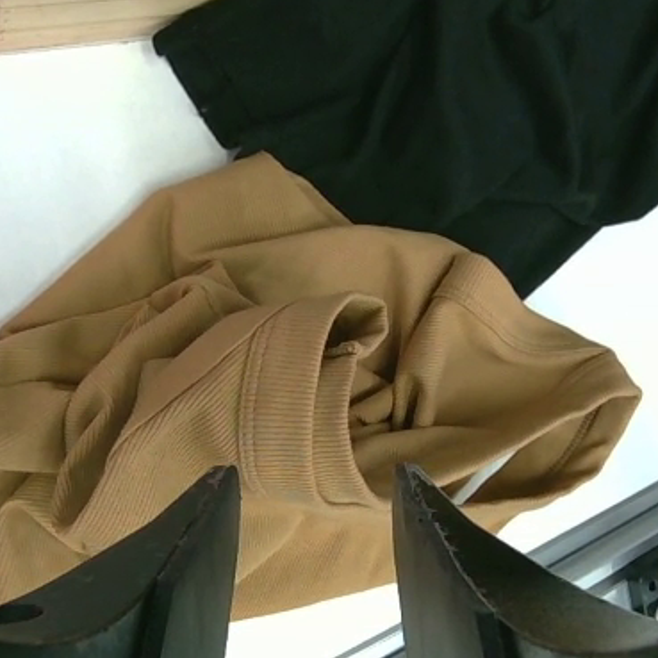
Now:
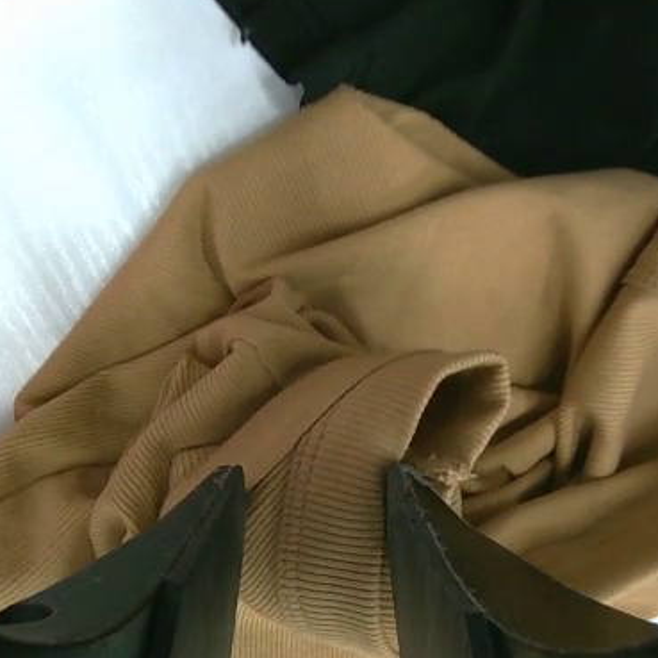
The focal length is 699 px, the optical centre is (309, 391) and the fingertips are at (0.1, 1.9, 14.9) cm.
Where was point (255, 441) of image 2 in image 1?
[211, 339]
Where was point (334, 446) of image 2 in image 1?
[280, 337]
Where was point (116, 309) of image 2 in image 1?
[92, 271]
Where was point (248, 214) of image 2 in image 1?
[197, 218]
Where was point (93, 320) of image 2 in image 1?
[74, 275]
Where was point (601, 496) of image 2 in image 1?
[425, 437]
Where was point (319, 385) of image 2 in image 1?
[254, 310]
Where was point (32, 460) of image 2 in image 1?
[20, 364]
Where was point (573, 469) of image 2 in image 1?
[405, 424]
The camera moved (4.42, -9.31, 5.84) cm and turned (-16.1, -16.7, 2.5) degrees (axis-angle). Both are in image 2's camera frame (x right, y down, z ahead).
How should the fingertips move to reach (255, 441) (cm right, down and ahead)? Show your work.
In image 1: (211, 339)
Lens distortion: small
Without the rotation = (211, 339) rotated by (16.1, 16.7, -2.5) degrees = (411, 130)
Parallax in y = 130 - 441 = -311 px
Pixels from centre = 130 - 391 = -261 px
Depth = (focal length * move down - pixels from centre * move ahead) / parallax = (699 * (-9.31) - (-261) * 5.84) / (-311) = (-6507.69 - (-1524.24)) / (-311) = -4983.45 / (-311) = 16.0 cm
Right of the camera = (x - centre x) * depth / focal length = (255 - 309) * 16.0 / 699 = -1.2 cm
Down from the camera = (y - centre y) * depth / focal length = (441 - 391) * 16.0 / 699 = 1.1 cm
Offset = (right, down, depth) - fingertips = (-1.2, 1.1, 16.0) - (0.1, 1.9, 14.9) = (-1.3, -0.8, 1.1) cm
Between the fingers? maybe
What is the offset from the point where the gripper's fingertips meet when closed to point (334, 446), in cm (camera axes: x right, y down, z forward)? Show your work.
In image 1: (280, 337)
Lens distortion: small
Without the rotation = (280, 337) rotated by (16.1, 16.7, -2.5) degrees = (487, 120)
Parallax in y = 120 - 446 = -326 px
Pixels from centre = 120 - 391 = -271 px
Depth = (focal length * move down - pixels from centre * move ahead) / parallax = (699 * (-9.31) - (-271) * 5.84) / (-326) = (-6507.69 - (-1582.64)) / (-326) = -4925.05 / (-326) = 15.1 cm
Right of the camera = (x - centre x) * depth / focal length = (334 - 309) * 15.1 / 699 = 0.5 cm
Down from the camera = (y - centre y) * depth / focal length = (446 - 391) * 15.1 / 699 = 1.2 cm
Offset = (right, down, depth) - fingertips = (0.5, 1.2, 15.1) - (0.1, 1.9, 14.9) = (0.4, -0.7, 0.2) cm
Between the fingers? maybe
